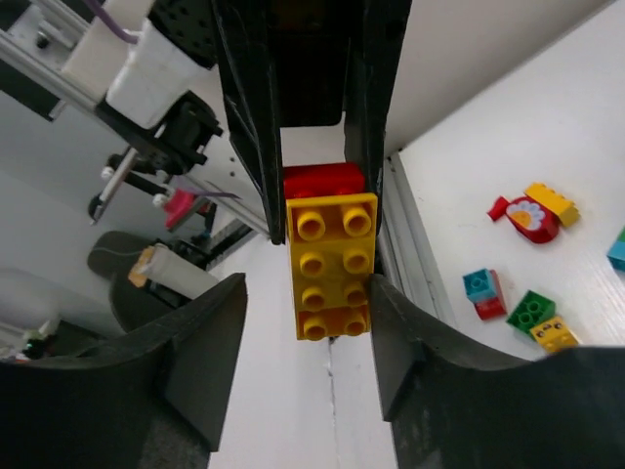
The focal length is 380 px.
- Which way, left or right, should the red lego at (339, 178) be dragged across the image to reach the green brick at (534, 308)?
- Right.
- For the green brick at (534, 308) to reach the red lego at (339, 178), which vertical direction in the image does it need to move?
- Up.
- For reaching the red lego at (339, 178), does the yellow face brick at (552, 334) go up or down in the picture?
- Up.
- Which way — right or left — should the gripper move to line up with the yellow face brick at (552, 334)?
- Right.
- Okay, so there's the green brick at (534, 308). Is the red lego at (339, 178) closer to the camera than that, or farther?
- Closer.
